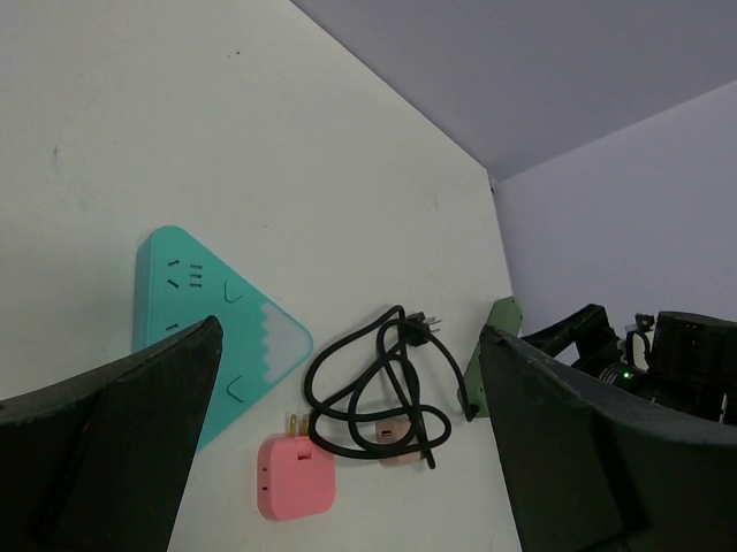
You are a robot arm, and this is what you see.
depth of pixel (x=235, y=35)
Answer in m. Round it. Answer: 0.44 meters.
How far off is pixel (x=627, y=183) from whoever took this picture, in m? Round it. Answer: 0.81 meters.
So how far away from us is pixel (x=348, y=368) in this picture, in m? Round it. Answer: 0.43 meters.
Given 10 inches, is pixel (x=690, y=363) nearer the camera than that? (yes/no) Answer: No.
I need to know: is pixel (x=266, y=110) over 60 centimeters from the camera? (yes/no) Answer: No.
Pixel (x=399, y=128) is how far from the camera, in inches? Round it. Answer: 26 inches.
